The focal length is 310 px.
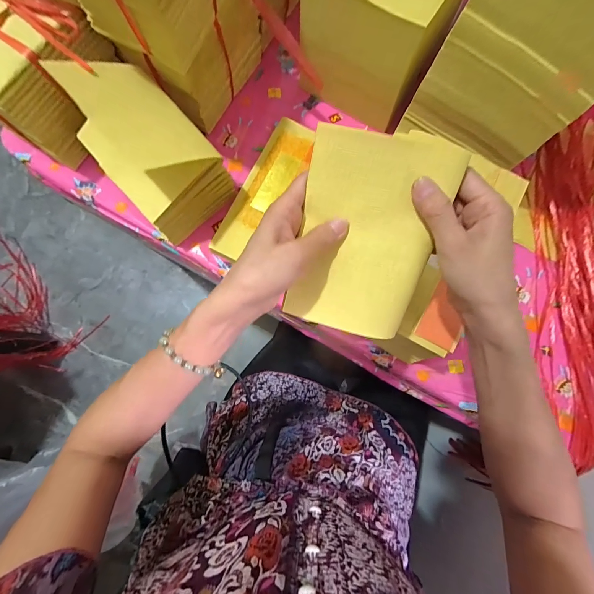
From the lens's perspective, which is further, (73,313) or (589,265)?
(73,313)

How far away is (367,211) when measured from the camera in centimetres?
25.7

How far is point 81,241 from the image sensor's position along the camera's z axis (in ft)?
3.929

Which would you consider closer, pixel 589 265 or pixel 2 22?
pixel 2 22

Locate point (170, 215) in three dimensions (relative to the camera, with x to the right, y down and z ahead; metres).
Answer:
(-0.162, -0.105, 0.393)

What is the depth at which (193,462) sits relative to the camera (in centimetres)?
52.2

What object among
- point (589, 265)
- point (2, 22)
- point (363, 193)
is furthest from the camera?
point (589, 265)

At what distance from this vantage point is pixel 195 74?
38.7cm

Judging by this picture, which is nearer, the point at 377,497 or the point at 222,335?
the point at 222,335

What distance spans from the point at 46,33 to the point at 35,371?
110.2 centimetres

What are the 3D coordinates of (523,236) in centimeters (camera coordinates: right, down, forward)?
(34.1, -9.1, 46.2)

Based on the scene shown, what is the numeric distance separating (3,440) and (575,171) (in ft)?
5.425

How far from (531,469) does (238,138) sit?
0.548 metres

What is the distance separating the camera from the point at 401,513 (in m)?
0.491

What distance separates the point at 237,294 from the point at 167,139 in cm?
27.3

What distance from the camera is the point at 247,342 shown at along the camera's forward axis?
1139mm

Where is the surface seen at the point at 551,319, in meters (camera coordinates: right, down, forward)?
(0.363, 0.032, 0.438)

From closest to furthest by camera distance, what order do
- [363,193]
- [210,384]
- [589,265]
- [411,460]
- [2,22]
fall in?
[363,193], [2,22], [589,265], [411,460], [210,384]

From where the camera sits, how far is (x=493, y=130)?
15.03 inches

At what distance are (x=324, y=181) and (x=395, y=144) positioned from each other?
0.060 metres

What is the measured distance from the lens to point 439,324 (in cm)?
33.9

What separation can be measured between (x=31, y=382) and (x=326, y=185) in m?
1.299

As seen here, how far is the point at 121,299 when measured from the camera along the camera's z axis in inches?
46.64
